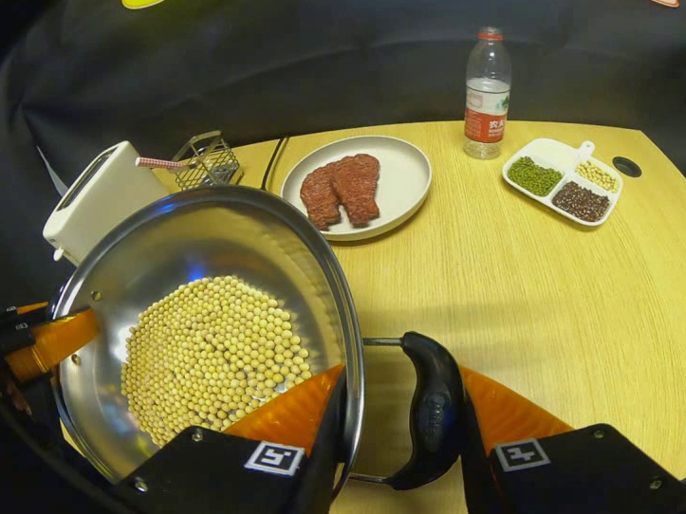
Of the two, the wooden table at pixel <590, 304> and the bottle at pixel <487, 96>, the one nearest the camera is the wooden table.
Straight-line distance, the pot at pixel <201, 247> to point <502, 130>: 40.6cm.
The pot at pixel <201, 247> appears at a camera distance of 24.0cm.
